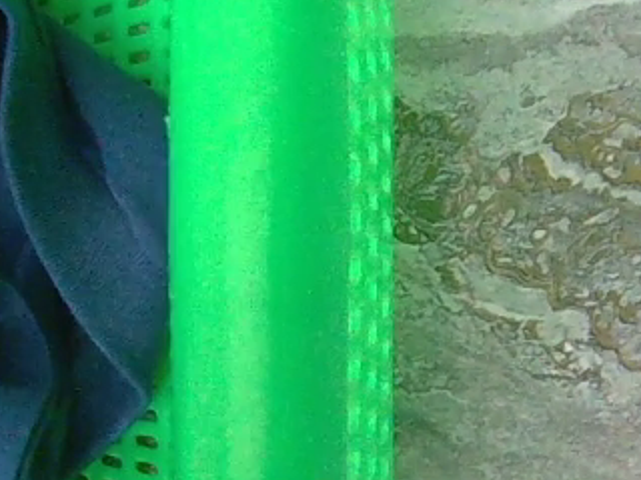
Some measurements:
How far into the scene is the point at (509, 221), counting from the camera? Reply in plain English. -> Maybe 14.9 cm.
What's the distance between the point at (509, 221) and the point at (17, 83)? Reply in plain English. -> 10.1 cm
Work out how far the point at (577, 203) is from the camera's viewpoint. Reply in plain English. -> Approximately 14.3 cm.
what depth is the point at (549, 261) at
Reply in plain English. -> The point at (549, 261) sits about 14.5 cm away.
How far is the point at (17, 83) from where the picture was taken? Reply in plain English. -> Somewhere near 15.7 cm.
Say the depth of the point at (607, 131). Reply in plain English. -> It's roughly 14.1 cm from the lens.
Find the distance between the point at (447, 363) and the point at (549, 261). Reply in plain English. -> That's roughly 2.8 cm.
